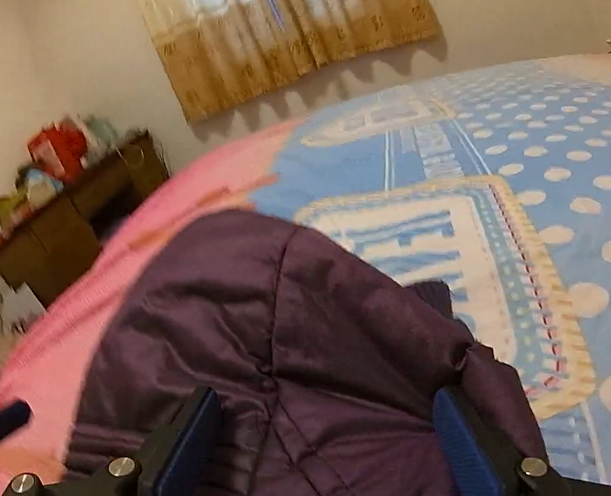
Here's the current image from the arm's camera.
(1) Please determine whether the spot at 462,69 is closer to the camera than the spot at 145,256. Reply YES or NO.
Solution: NO
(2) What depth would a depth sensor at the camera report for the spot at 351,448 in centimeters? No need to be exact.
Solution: Looks like 12 centimeters.
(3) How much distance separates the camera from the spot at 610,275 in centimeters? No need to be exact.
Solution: I'd say 20 centimeters.
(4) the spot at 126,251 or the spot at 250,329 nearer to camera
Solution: The nearer one is the spot at 250,329.
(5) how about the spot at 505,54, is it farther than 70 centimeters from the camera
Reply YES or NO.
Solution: YES
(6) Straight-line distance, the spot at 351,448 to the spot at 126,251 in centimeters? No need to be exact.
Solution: approx 62 centimeters
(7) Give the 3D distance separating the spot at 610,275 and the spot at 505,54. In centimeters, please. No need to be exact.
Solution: Looks like 186 centimeters.
